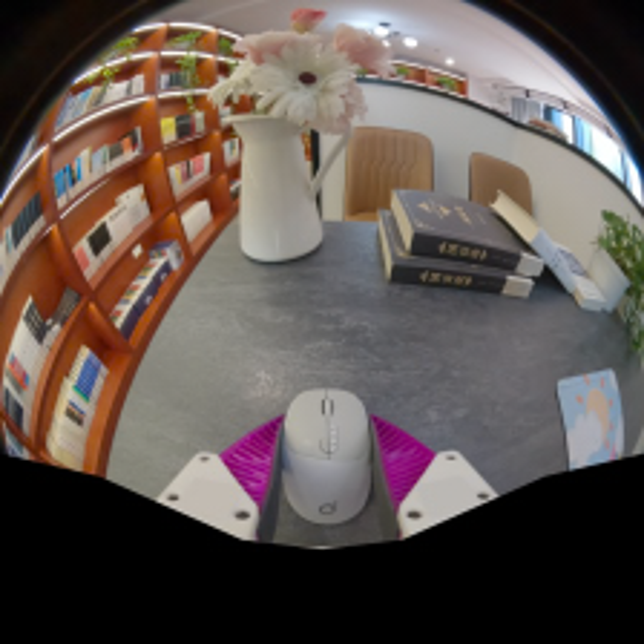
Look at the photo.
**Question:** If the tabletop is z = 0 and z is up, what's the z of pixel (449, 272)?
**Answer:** Around 2.4 cm.

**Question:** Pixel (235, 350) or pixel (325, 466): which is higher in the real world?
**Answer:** Pixel (325, 466).

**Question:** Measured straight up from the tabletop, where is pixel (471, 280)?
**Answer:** Around 1.7 cm.

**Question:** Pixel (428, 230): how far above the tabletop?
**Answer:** Around 6.6 cm.

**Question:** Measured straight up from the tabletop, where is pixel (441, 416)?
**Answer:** Around 0.0 cm.

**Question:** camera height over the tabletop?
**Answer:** Around 20.1 cm.

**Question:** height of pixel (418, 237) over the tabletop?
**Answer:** Around 5.8 cm.

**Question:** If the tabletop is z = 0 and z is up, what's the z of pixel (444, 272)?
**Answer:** Around 2.3 cm.

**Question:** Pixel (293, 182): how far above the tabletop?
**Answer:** Around 10.7 cm.

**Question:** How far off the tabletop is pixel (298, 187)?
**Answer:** Around 9.9 cm.

